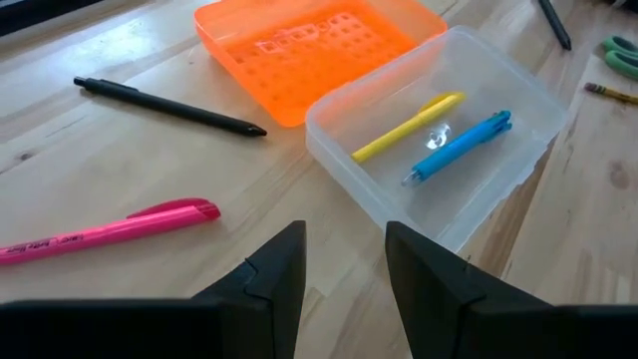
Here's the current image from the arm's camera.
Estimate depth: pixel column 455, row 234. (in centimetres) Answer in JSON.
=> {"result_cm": 23.5}
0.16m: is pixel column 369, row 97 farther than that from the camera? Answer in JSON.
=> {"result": true}
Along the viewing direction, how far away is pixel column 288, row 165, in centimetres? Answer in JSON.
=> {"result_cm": 23.9}
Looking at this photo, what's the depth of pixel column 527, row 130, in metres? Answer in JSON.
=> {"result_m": 0.313}
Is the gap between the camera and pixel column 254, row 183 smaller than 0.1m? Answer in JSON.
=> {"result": false}
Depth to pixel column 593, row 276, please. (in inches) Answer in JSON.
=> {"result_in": 9.4}
